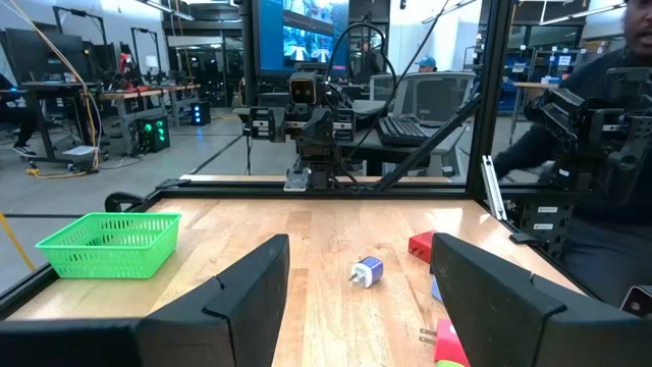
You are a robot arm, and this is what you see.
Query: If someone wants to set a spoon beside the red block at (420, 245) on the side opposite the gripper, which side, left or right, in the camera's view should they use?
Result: right
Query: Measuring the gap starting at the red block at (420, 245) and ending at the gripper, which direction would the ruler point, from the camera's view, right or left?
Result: left
